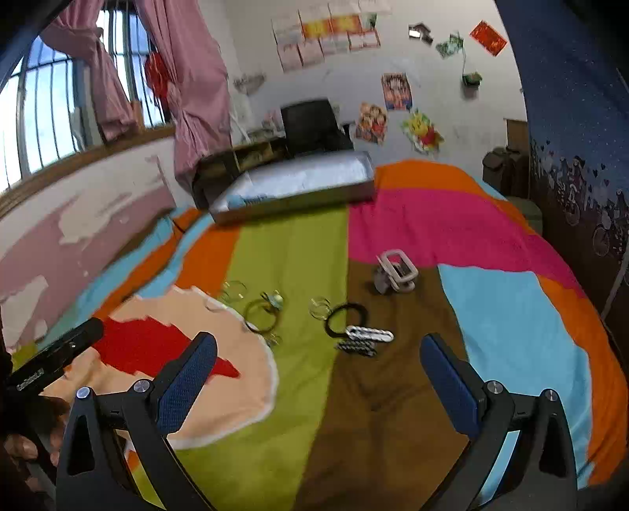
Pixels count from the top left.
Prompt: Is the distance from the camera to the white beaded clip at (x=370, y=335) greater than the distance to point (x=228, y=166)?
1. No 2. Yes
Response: 1

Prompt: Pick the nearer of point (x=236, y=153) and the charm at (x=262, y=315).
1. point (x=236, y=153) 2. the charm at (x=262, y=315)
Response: 2

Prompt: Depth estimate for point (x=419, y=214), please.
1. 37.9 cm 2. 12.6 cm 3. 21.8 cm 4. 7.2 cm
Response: 1

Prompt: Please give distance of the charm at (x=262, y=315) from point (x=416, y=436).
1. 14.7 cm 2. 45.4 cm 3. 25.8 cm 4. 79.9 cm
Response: 3

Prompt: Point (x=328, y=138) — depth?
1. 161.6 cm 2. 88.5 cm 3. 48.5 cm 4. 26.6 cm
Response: 1

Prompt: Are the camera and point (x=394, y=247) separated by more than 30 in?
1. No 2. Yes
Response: 1

